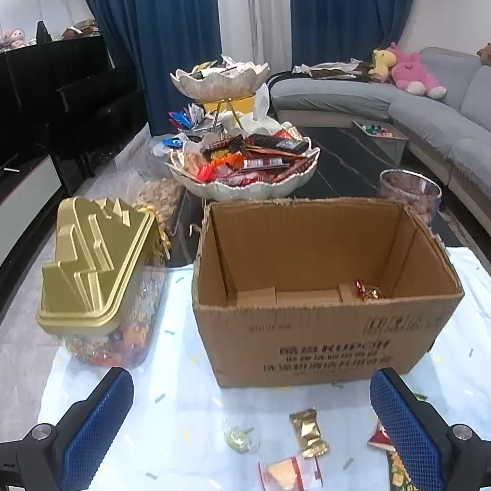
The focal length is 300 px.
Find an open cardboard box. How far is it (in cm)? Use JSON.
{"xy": [323, 345], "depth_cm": 25.1}
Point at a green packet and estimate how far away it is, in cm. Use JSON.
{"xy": [403, 487], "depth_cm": 22.0}
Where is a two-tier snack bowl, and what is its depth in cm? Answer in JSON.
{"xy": [243, 167], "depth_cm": 46.6}
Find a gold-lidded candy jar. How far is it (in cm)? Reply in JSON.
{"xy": [96, 268], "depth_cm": 30.0}
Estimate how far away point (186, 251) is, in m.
0.51
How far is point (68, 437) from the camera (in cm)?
6.3
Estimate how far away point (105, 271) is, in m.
0.30
